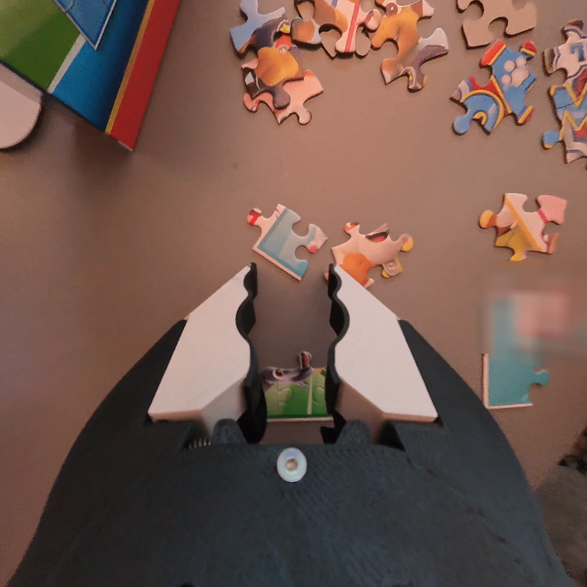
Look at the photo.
Has the surface at (554, 532) got more than 70 centimetres of space between it and the camera?
1. Yes 2. No
-> 1. Yes
What is the depth value of the surface at (311, 197)?
1. 9.8 centimetres 2. 15.6 centimetres
-> 2. 15.6 centimetres
How far does the camera sit from the surface at (444, 223)?
1. 15.7 centimetres 2. 7.5 centimetres 3. 10.8 centimetres 4. 5.2 centimetres
-> 1. 15.7 centimetres
Give me the depth of the surface at (333, 334).
1. 16.8 centimetres 2. 27.2 centimetres
-> 1. 16.8 centimetres
Of the surface at (197, 30) and the surface at (74, 36), which is a longer way from the camera?
1. the surface at (74, 36) 2. the surface at (197, 30)
-> 2. the surface at (197, 30)
